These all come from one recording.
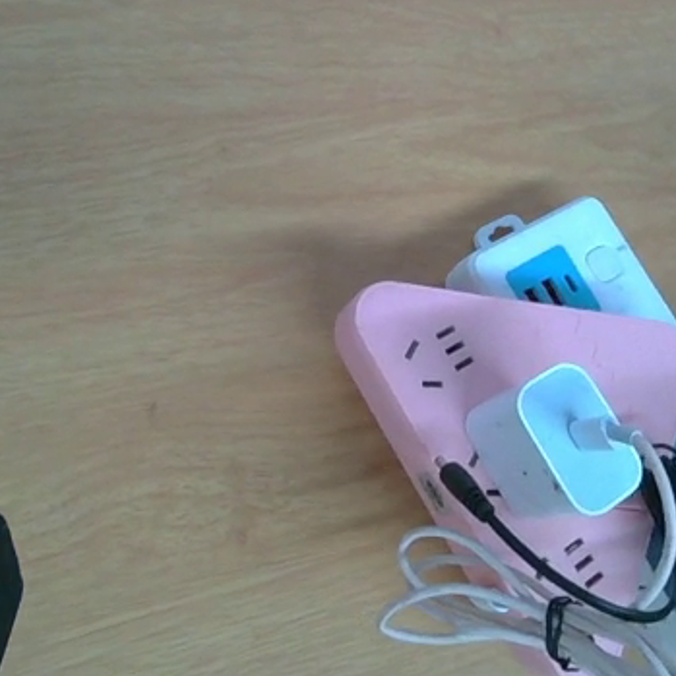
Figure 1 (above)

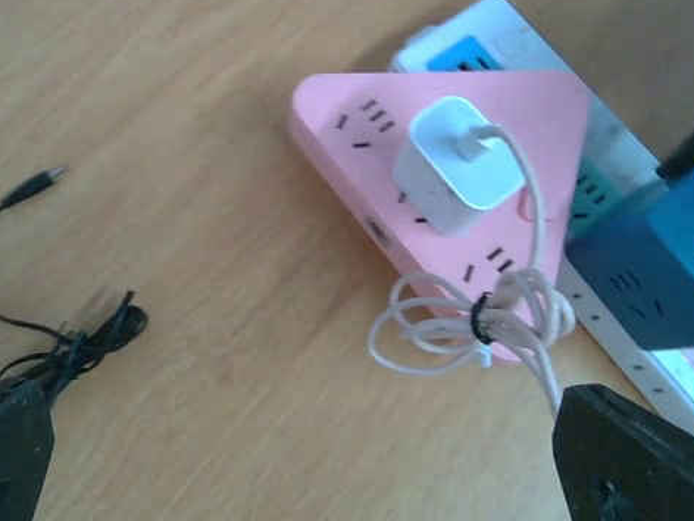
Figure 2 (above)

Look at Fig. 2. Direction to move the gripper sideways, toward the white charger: right.
